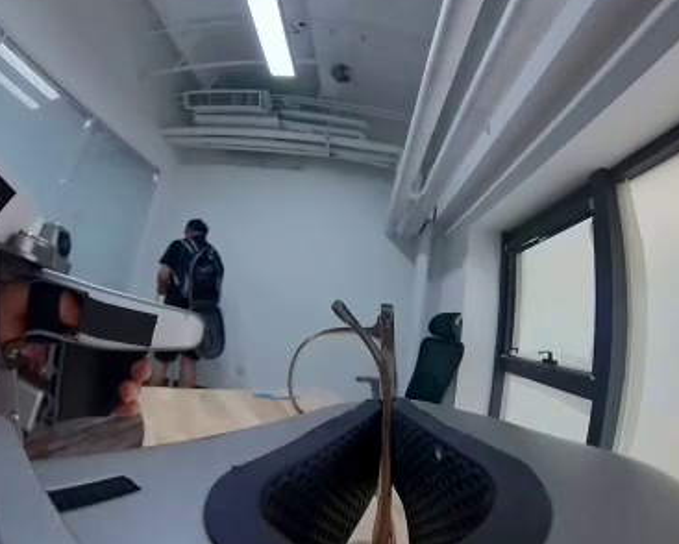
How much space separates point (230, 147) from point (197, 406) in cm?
282.4

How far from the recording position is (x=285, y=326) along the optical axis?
277.4 cm

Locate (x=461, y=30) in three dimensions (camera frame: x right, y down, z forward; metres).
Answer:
(0.347, -0.746, 0.640)

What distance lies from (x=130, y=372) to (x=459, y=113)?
52.23 inches

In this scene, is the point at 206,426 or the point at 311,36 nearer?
the point at 206,426

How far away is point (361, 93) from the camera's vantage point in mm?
2442

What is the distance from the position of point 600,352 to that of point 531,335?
61.4 cm

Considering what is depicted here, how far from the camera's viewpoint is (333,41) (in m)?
1.924

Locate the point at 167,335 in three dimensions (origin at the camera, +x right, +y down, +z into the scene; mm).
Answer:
(-105, 38, 159)

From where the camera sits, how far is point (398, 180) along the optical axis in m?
1.718

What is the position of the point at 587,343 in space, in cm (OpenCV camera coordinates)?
(103.1, 31.4, 89.0)

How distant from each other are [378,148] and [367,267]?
3.845 ft

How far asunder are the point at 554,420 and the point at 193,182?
3.901m

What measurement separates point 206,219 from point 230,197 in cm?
36.3

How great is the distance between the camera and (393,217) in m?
2.358

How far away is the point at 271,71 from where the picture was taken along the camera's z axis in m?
1.885

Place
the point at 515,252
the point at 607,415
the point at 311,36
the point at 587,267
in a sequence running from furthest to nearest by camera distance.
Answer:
the point at 311,36 → the point at 515,252 → the point at 587,267 → the point at 607,415

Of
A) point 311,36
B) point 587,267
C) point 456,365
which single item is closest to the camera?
point 587,267

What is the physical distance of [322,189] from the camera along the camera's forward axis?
2985mm

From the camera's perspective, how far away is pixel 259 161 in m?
3.115

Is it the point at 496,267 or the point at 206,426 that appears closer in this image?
the point at 206,426

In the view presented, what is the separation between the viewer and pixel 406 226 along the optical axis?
254.4 cm

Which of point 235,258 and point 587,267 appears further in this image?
point 235,258
